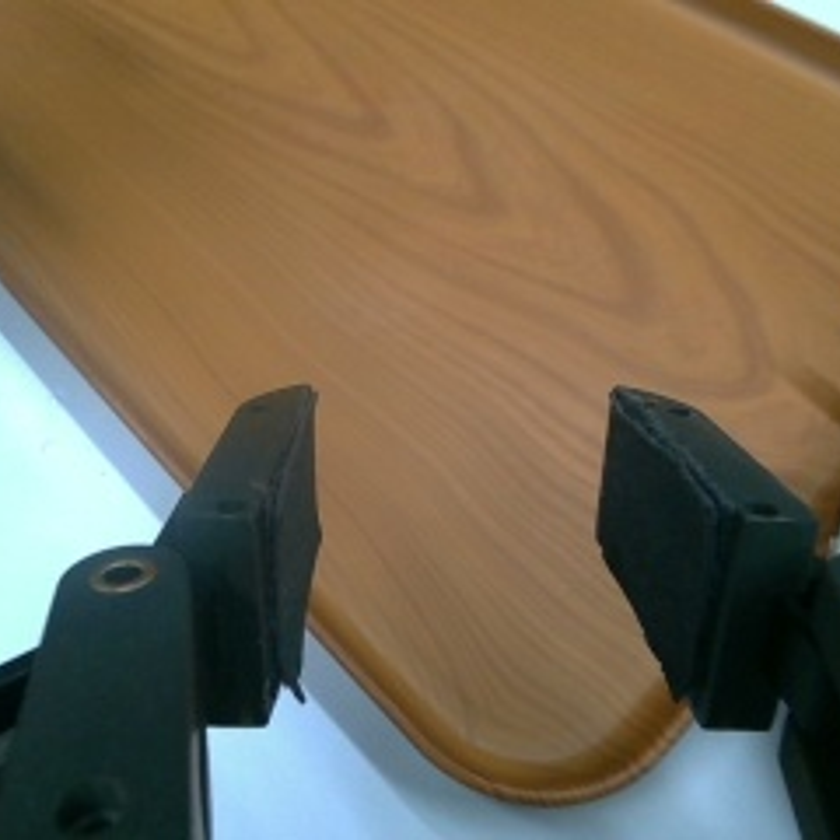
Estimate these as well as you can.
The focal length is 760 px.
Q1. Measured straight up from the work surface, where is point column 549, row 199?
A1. 0.000 m

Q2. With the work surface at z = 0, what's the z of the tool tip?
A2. 0.070 m

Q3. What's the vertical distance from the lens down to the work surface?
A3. 0.170 m

